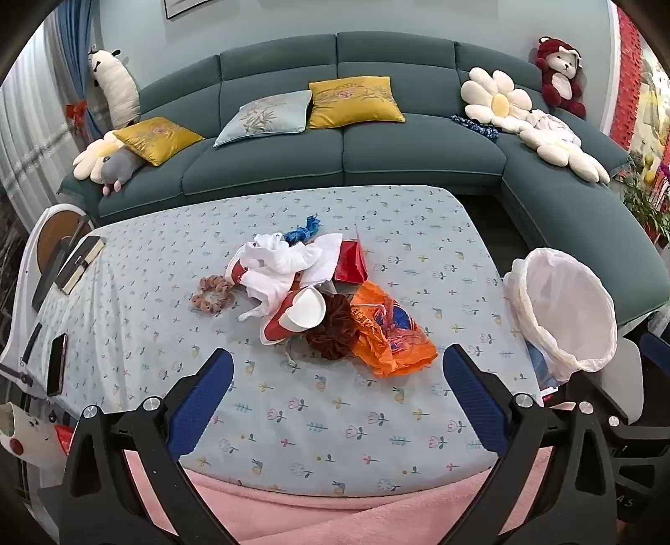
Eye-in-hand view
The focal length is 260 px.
the white paper cup at (x=306, y=310)/the crumpled orange plastic bag at (x=387, y=336) closer to camera:
the white paper cup
the surface at (x=539, y=173)/the red carton at (x=352, y=264) closer to camera:
the red carton at (x=352, y=264)
the surface at (x=196, y=104)/the surface at (x=546, y=345) closer to camera:
the surface at (x=546, y=345)
the surface at (x=287, y=113)/the surface at (x=341, y=324) closer to camera:
the surface at (x=341, y=324)
the surface at (x=281, y=330)/the surface at (x=245, y=302) closer to camera:
the surface at (x=281, y=330)
the crumpled orange plastic bag at (x=387, y=336) to the surface at (x=287, y=113) dist:
1040 millimeters
measured distance the surface at (x=539, y=173) to the white paper cup at (x=306, y=310):
1005 millimeters
